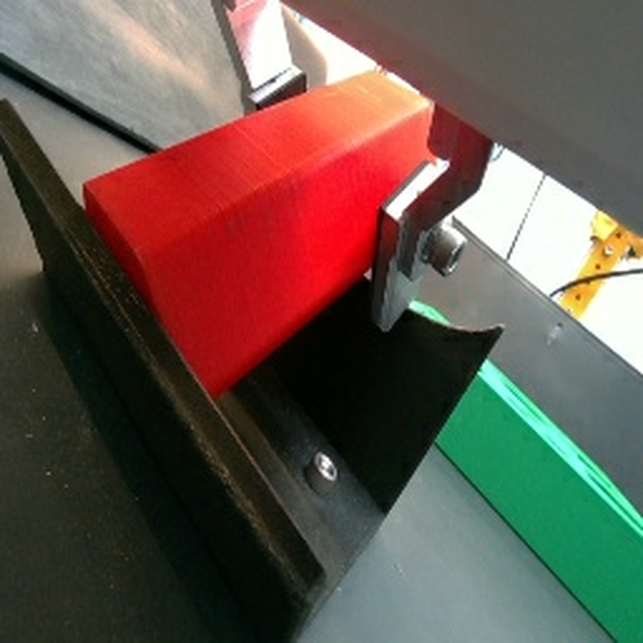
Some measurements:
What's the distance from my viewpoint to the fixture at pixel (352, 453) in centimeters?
15.6 centimetres

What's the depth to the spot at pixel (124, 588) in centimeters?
7.7 centimetres

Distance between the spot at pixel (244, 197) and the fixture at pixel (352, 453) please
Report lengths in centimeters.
9.6 centimetres

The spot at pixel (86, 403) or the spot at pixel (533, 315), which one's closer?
The spot at pixel (86, 403)

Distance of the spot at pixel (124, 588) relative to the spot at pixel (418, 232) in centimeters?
9.3 centimetres

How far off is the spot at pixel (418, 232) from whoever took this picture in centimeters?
10.7 centimetres

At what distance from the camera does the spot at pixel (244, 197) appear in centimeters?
8.9 centimetres

